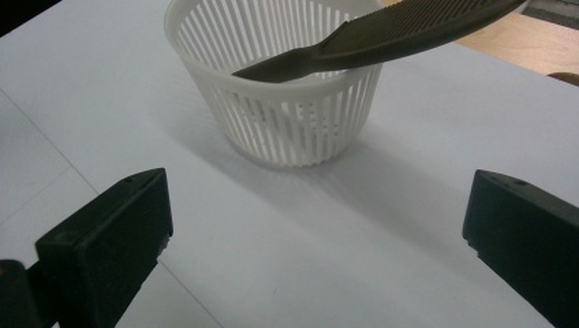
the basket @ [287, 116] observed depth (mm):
170
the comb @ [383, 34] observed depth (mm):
131
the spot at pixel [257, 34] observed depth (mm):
250
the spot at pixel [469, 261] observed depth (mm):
181
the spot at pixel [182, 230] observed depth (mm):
213
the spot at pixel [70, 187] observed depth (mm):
242
